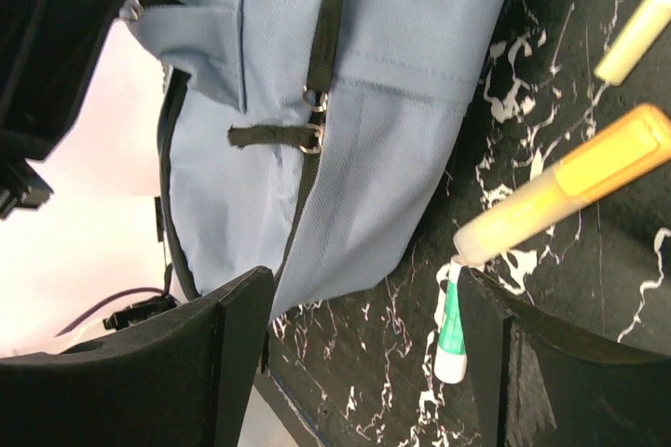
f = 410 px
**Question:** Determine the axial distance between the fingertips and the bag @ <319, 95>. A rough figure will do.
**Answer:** The bag @ <319, 95>: 6 cm.

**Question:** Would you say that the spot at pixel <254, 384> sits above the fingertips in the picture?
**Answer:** No.

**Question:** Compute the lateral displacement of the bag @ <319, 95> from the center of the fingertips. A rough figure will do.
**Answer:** Close to 2 cm to the left.

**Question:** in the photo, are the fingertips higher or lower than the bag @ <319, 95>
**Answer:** In the photo, the fingertips appear lower than the bag @ <319, 95>.

